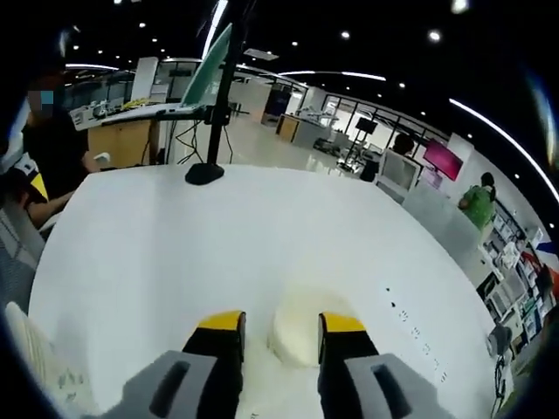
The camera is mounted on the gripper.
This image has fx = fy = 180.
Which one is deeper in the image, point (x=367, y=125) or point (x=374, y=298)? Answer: Point (x=367, y=125) is further.
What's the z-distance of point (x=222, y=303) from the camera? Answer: Depth: 19.6 cm.
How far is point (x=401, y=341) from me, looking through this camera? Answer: It's about 20.4 cm away.
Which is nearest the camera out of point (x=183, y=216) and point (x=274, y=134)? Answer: It's point (x=183, y=216).
